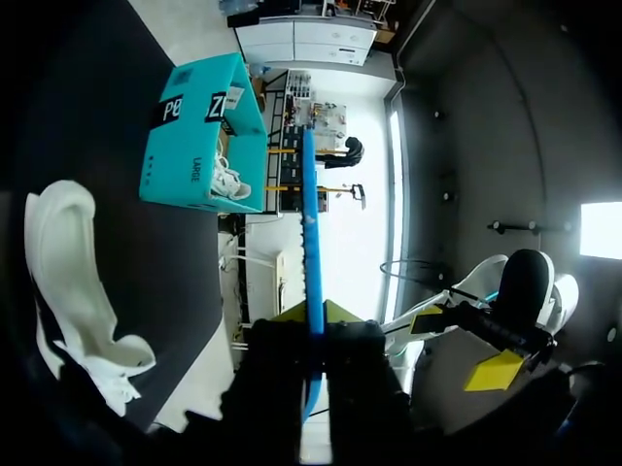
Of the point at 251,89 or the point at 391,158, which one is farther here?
the point at 391,158

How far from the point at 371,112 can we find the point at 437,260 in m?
2.945

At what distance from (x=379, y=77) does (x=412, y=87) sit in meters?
0.732

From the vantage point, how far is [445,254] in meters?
2.883

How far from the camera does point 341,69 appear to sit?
8.428 ft

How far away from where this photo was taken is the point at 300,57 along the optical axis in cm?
233.0

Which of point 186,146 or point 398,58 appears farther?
point 398,58

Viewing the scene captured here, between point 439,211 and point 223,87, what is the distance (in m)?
3.596

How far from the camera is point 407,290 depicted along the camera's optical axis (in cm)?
311.6

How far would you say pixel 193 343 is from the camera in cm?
40.0

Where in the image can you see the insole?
[311, 234]

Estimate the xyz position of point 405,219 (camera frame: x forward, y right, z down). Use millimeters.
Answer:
(2933, 1339, -96)

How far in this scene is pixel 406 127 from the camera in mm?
3046

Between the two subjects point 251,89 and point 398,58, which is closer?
point 251,89

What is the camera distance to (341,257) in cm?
326.1

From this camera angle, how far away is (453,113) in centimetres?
243.6

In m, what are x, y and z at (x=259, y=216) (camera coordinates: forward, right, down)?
(3.164, -0.925, -0.162)

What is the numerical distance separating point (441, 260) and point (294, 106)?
138.76 inches
